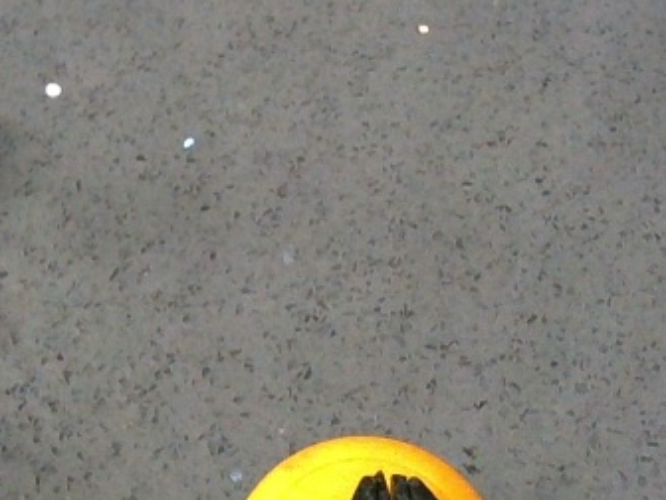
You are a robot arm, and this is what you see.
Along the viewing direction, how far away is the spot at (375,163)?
26.0 cm
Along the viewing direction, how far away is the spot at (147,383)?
20.8 cm
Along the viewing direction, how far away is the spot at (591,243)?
24.0 cm
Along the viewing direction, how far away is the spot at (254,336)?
21.7 cm
